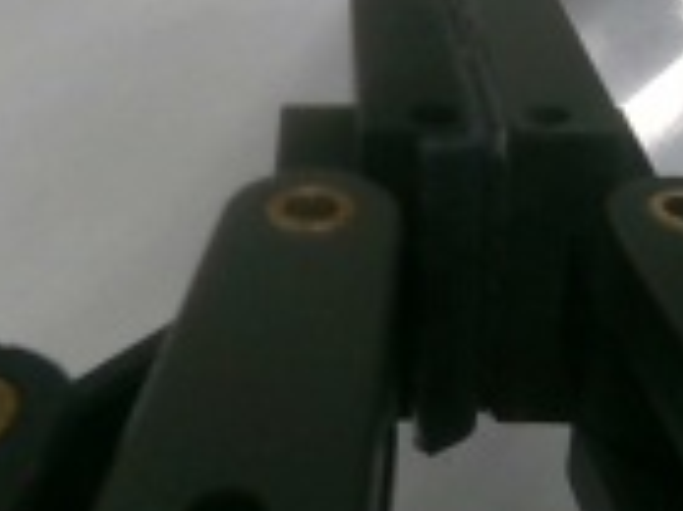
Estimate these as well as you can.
How far off is the spot at pixel 444,459 from whoever took this picture (cm)? ~11.4 cm
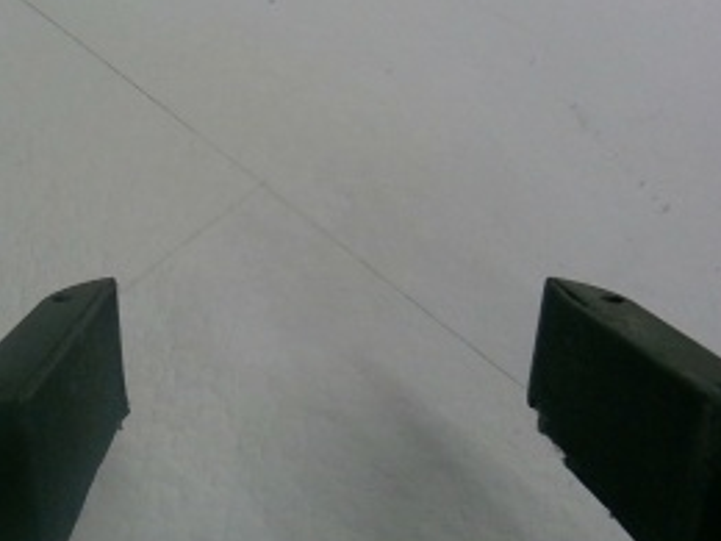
How far off is the spot at pixel 630,281 from whoever took this picture (cm)? ~16.2 cm
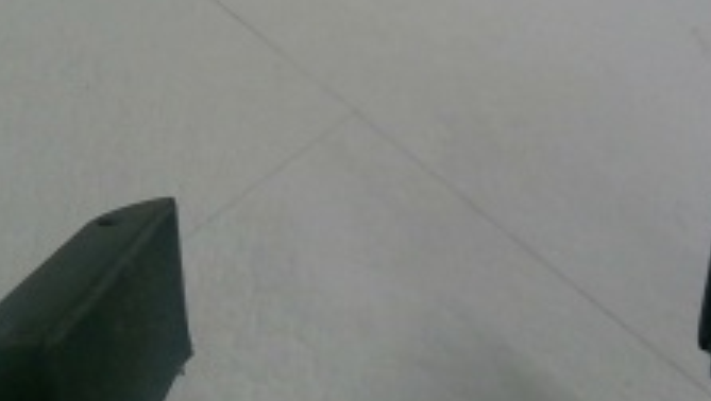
How far off is the spot at pixel 451,224 from whoever took this picture (cm)? ~15.6 cm
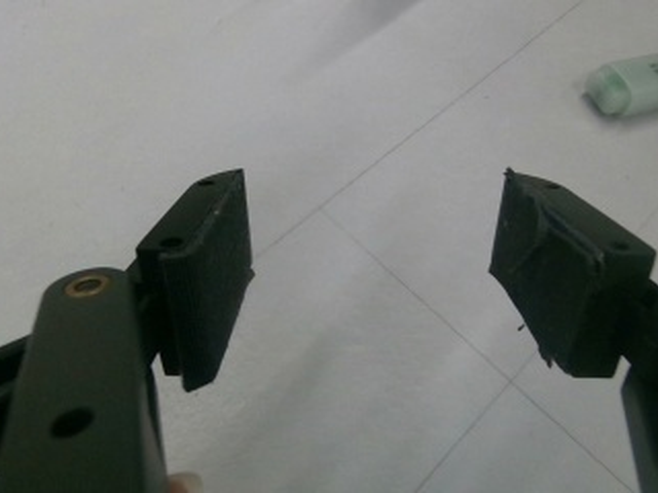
How far off is the spot at pixel 502,169 from whoever took this picture (cm)? ~18.2 cm
